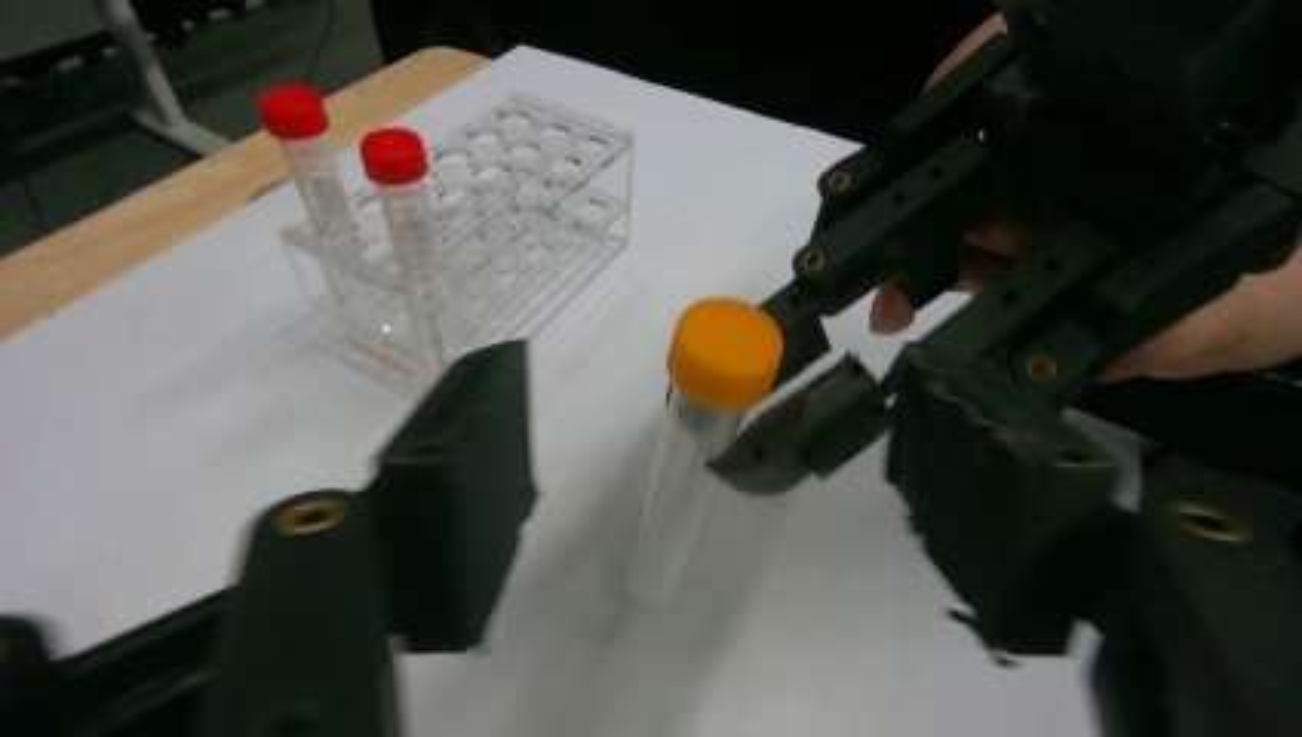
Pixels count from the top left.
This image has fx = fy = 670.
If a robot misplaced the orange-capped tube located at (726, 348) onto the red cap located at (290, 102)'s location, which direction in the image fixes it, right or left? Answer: right
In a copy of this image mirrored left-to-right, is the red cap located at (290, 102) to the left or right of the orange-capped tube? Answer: right
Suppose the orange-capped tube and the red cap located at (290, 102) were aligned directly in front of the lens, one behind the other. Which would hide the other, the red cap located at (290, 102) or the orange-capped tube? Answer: the orange-capped tube
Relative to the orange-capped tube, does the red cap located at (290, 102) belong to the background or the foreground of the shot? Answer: the background
